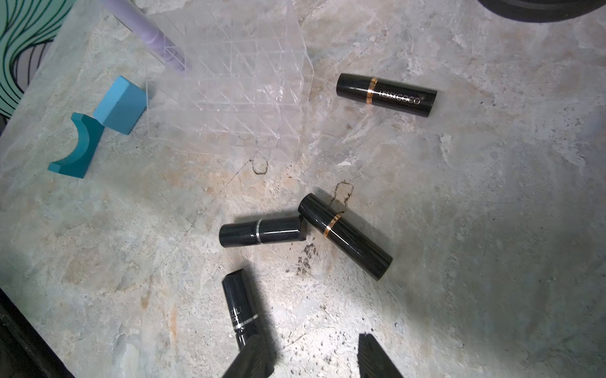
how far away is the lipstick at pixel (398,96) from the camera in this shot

0.156 meters

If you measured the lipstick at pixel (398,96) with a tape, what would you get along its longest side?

0.072 meters

